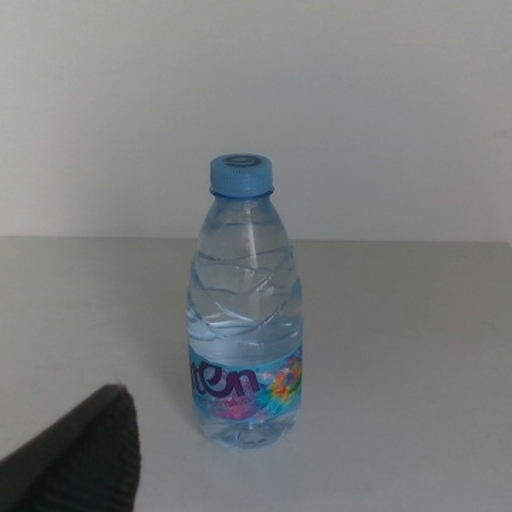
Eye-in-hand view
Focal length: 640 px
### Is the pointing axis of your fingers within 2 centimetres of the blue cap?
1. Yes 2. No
2

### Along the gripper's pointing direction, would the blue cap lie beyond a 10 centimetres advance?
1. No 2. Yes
2

